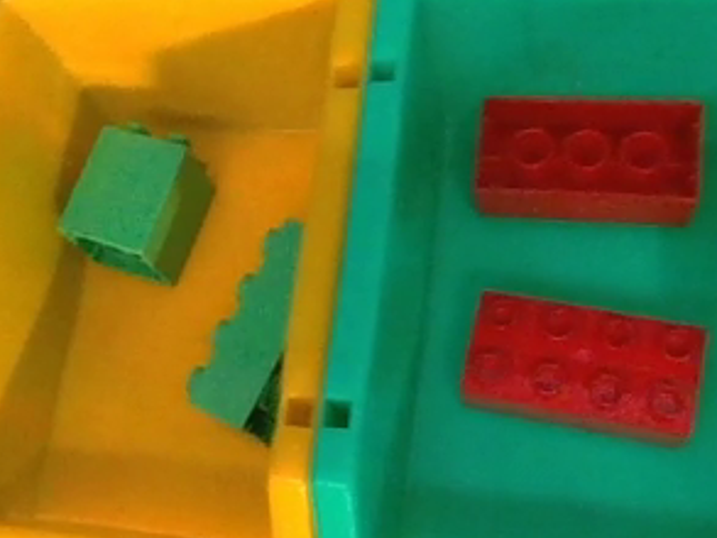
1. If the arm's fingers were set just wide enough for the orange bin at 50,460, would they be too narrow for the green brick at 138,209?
No.
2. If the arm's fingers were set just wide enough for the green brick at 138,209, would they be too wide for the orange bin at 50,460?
No.
